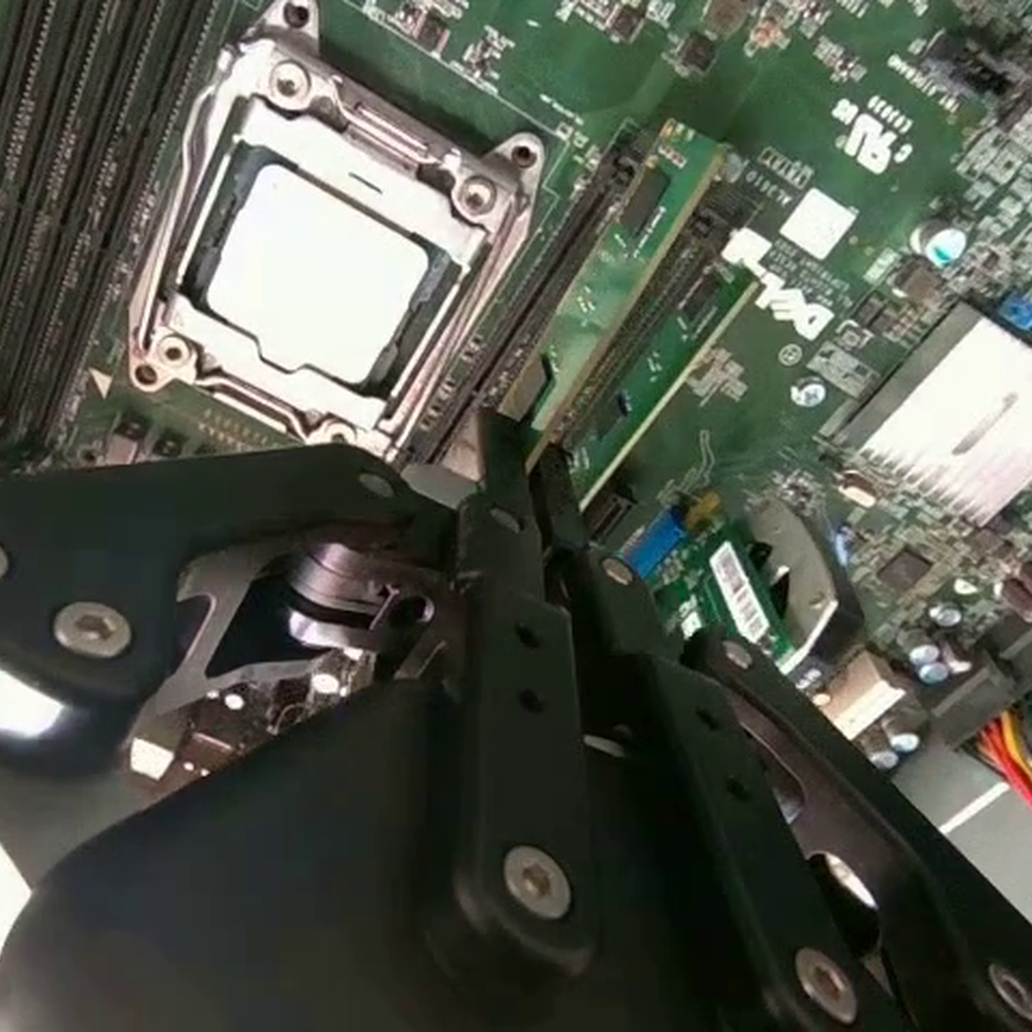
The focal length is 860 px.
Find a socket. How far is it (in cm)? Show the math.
Location: (312, 267)
Edge pixels: (270, 429), (385, 100)
Size in the image = √((385 − 270)² + (429 − 100)²) = 349 px
Actual size ≈ 8.4 cm
Distance = focal length × actual size / size in the image = 860 × 8.4 / 349 = 20.7 cm
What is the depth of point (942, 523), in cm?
23.5
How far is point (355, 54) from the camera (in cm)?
18.1
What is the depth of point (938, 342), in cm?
20.2
